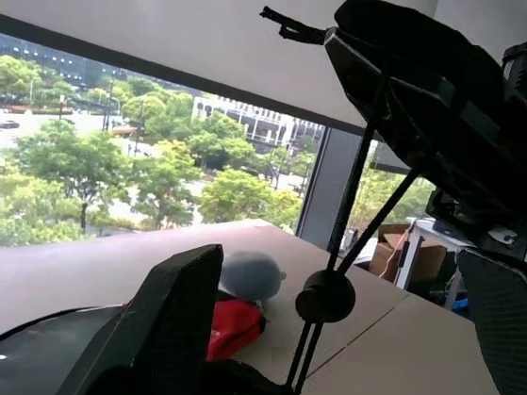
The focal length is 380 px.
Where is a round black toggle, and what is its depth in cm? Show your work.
Pixel: (327, 297)
Edge pixels: (325, 270), (325, 321)
Size in pixels = 321 - 270 = 51 px
Real size ≈ 1.7 cm
Depth = focal length * real size / size in pixels = 380 * 1.7 / 51 = 12.7 cm
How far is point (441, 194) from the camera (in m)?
0.17
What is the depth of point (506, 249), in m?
0.14
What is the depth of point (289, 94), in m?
0.76
